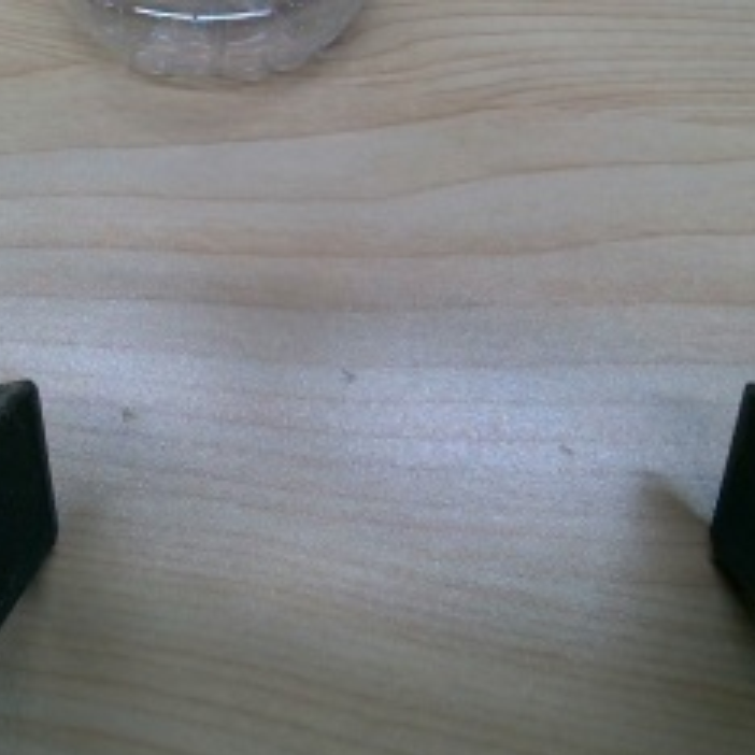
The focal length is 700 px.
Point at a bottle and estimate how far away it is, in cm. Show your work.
Position in the image: (233, 40)
Edges: (101, 40), (333, 40)
Apparent size = 333 - 101 = 232 px
True size ≈ 4.5 cm
Depth = focal length · true size / apparent size = 700 · 4.5 / 232 = 13.6 cm
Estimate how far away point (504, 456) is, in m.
0.102
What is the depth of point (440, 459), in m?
0.102
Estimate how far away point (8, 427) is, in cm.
7.8
